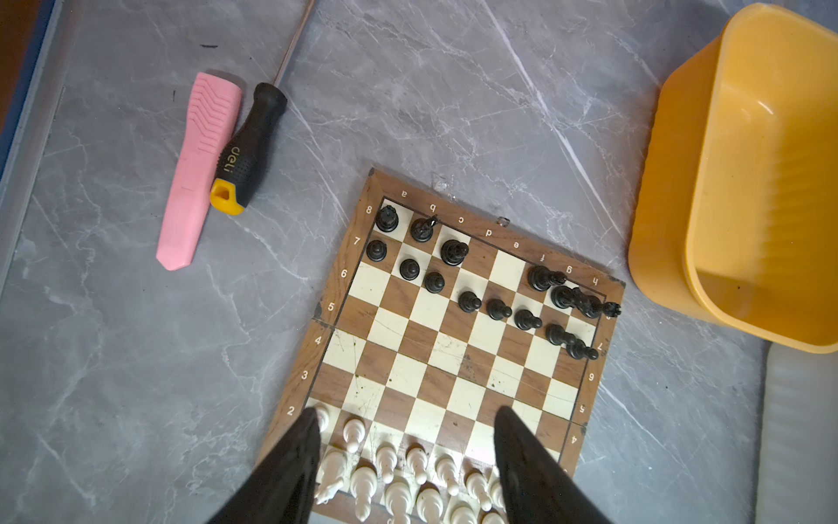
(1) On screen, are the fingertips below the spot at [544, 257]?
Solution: Yes.
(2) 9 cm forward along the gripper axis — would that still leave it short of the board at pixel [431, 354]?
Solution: Yes
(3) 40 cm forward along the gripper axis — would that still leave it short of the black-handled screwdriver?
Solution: No
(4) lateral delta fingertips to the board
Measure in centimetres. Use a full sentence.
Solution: The side offset from the fingertips to the board works out to 1.9 cm right.
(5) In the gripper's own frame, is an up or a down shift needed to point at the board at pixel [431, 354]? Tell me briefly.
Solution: You'd move down.
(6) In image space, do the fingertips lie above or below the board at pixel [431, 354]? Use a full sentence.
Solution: In the image, the fingertips are below the board at pixel [431, 354].
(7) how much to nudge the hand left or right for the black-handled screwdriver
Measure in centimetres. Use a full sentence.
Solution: The horizontal offset in the image from the tool tip to the black-handled screwdriver is 11.5 cm left.
